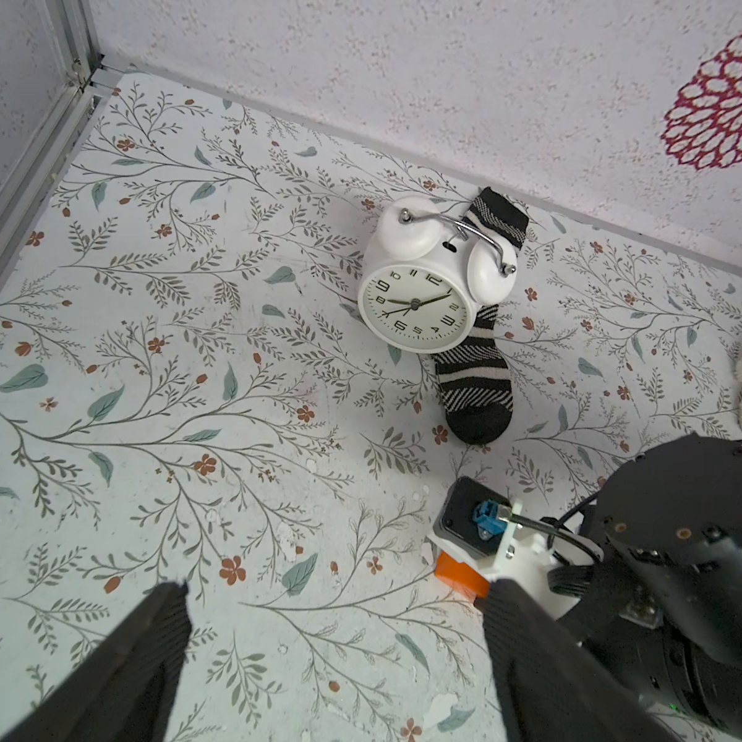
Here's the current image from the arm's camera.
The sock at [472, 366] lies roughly 33.8 centimeters from the fingertips.
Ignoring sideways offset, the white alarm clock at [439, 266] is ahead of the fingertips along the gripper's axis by 24.2 centimeters.
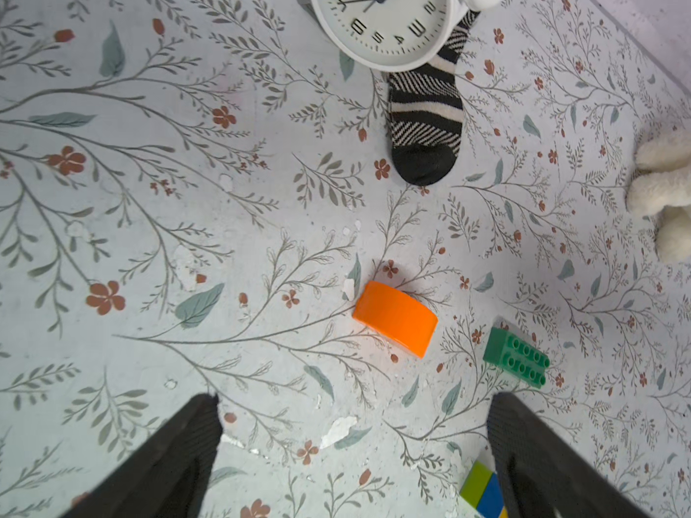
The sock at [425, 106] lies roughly 24.6 centimeters from the fingertips.
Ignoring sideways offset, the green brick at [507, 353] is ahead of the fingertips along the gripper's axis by 15.6 centimeters.
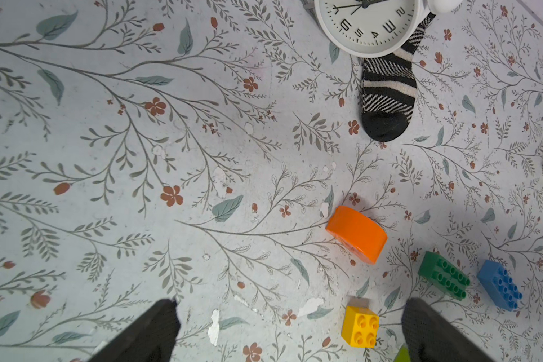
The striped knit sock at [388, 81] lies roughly 27.3 centimeters from the fingertips.
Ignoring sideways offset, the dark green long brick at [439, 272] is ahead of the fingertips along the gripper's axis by 15.6 centimeters.
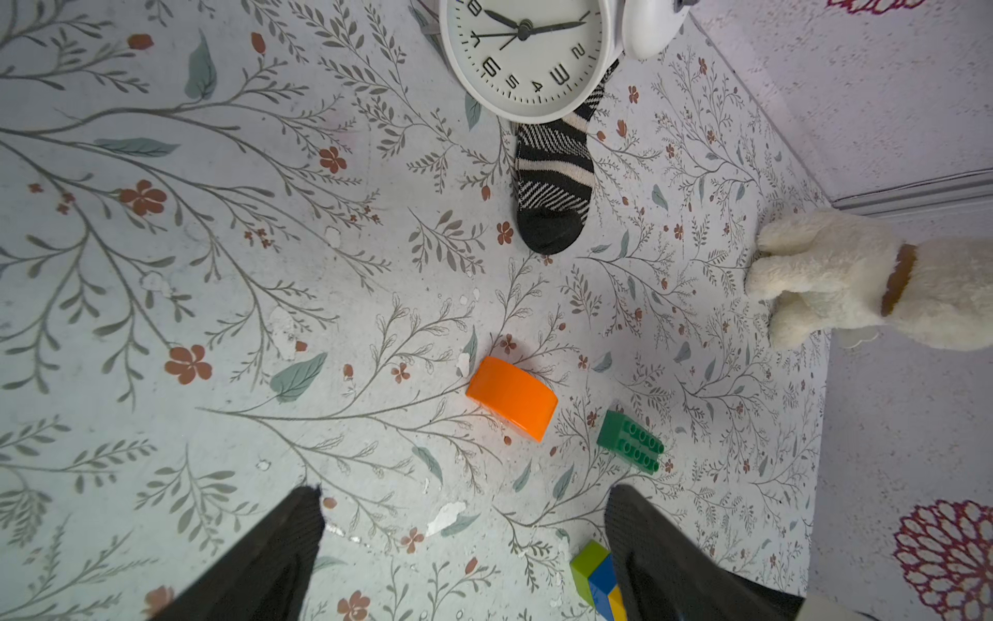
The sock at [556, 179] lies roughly 23.4 centimeters from the fingertips.
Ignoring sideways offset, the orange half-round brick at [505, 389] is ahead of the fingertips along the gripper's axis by 12.1 centimeters.
